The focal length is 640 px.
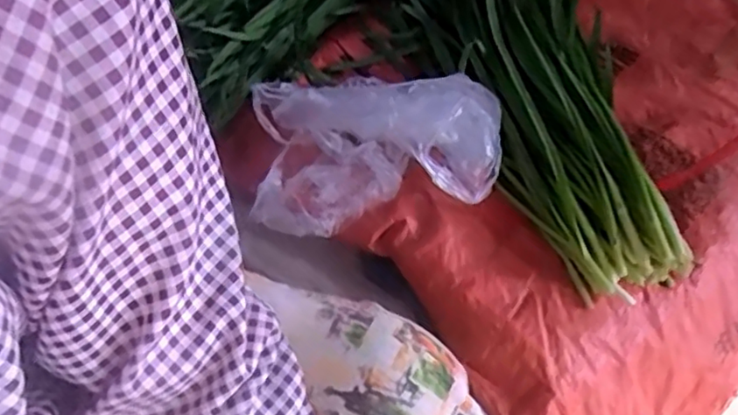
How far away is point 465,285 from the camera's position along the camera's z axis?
1.646 ft

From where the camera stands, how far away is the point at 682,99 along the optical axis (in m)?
0.65

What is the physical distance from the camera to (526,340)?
0.48m

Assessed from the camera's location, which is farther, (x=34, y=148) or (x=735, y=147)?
(x=735, y=147)

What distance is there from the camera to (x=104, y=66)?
0.22m

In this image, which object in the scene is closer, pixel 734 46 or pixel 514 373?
pixel 514 373

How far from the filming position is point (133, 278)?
11.43 inches

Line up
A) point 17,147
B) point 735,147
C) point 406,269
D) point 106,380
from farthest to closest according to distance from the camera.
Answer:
point 735,147
point 406,269
point 106,380
point 17,147

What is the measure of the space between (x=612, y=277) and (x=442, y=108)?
18.2 cm

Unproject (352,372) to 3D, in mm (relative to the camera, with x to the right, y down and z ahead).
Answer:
(-10, 102, 392)

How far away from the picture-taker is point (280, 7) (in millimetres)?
617

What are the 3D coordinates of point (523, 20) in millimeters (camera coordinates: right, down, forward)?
(145, -175, 602)

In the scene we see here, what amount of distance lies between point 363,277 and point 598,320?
0.659 feet

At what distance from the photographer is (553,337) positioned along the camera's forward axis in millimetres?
483

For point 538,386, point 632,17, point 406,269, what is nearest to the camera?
point 538,386

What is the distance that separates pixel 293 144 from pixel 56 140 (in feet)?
1.27

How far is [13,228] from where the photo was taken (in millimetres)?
229

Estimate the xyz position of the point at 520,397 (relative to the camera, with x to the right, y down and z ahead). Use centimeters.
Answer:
(11.3, 14.2, 47.7)

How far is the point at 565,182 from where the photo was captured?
0.51m

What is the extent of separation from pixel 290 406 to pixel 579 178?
0.29 meters

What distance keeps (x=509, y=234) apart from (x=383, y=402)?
0.20 metres

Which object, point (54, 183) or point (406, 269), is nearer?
point (54, 183)

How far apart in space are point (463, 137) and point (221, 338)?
0.774 feet
